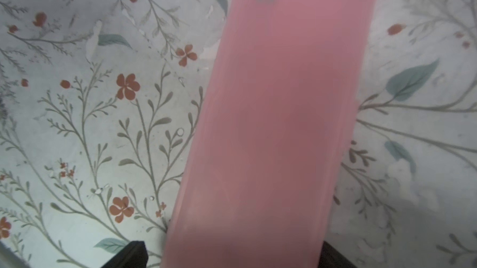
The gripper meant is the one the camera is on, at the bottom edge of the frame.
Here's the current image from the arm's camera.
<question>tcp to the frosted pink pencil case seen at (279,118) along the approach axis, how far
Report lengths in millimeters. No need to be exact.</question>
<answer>46</answer>
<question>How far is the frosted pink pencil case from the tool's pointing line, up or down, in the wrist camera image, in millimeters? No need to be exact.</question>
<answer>up by 55</answer>
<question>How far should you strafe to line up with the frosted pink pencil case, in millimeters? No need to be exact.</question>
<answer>right by 31</answer>
